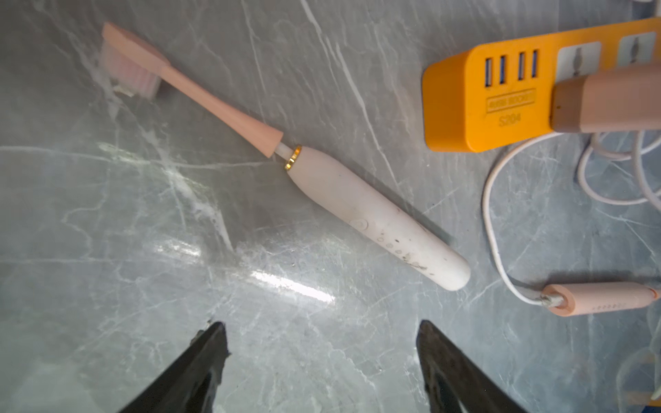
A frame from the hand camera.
Suppose the picture is rotated 180 degrees. Which side of the gripper would the orange power strip then be on, left or right?
Left.
If the gripper must move toward the orange power strip, should it shift left or right in the camera image?
Right.
